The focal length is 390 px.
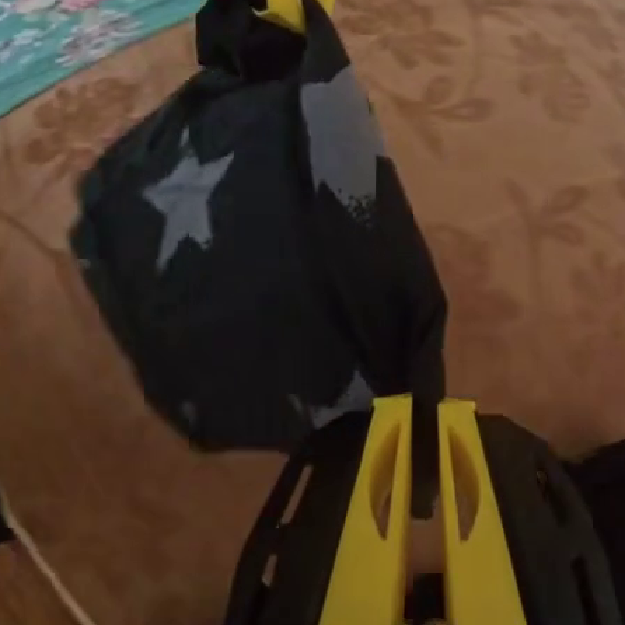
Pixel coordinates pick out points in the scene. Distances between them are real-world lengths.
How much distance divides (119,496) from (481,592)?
347 mm

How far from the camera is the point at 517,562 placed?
2.14 inches

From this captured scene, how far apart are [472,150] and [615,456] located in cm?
36.0

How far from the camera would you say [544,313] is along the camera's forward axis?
0.37m

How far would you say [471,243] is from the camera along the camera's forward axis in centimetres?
37.9

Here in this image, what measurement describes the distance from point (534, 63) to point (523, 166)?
198 mm

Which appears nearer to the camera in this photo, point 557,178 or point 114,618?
point 114,618

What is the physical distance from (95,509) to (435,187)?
0.45 m

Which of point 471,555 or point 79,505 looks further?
point 79,505

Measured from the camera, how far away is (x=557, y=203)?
1.301 ft

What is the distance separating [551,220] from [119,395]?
1.553 feet

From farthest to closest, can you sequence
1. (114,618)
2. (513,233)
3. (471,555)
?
(513,233)
(114,618)
(471,555)

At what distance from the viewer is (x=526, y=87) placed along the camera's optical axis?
1.428 feet

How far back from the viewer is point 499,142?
16.16 inches

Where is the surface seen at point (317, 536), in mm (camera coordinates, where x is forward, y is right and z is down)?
(70, -1, 44)

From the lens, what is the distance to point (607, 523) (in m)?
0.24

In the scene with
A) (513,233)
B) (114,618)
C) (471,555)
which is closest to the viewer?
(471,555)

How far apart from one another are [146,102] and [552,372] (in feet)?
1.70

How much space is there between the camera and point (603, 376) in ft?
1.16

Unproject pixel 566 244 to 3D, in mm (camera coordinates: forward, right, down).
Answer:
(386, 279, -91)

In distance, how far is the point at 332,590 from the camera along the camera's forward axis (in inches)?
2.29

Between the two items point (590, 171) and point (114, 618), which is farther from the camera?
point (590, 171)

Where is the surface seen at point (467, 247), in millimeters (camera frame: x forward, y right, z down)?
(377, 151, -70)
